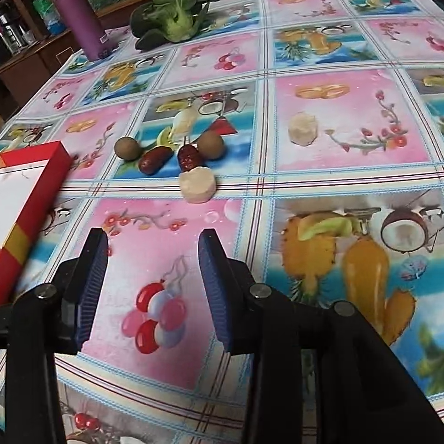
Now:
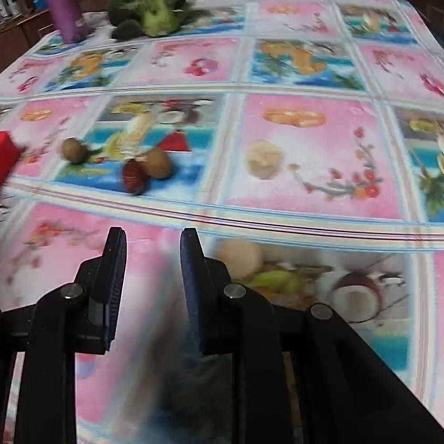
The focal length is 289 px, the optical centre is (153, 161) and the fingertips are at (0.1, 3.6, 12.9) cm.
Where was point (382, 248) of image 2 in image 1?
[418, 186]
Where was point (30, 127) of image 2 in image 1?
[77, 137]
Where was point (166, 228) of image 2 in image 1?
[230, 199]
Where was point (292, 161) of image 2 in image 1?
[328, 127]
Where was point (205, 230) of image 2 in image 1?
[264, 195]
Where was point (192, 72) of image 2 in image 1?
[222, 67]
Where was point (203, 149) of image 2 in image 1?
[248, 129]
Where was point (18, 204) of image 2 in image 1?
[80, 204]
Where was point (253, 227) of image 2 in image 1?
[305, 185]
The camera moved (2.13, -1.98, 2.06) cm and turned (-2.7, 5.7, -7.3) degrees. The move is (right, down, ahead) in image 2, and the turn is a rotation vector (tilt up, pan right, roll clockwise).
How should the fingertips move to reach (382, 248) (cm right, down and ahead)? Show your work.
In image 1: (418, 186)
Lens distortion: too large to triangulate
Depth ≈ 12.3 cm
Right of the camera ≈ 13.4 cm
Down from the camera ≈ 5.1 cm
Offset = (right, down, depth) − fingertips = (13.4, 5.1, 12.3) − (0.1, 3.6, 12.9) = (13.3, 1.5, -0.6) cm
Between the fingers? no
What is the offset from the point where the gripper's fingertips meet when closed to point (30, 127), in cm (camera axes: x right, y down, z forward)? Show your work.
In image 1: (77, 137)
Lens distortion: too large to triangulate
Depth ≈ 32.1 cm
Right of the camera ≈ -14.6 cm
Down from the camera ≈ -4.0 cm
Offset = (right, down, depth) − fingertips = (-14.6, -4.0, 32.1) − (0.1, 3.6, 12.9) = (-14.7, -7.6, 19.2) cm
Between the fingers? no
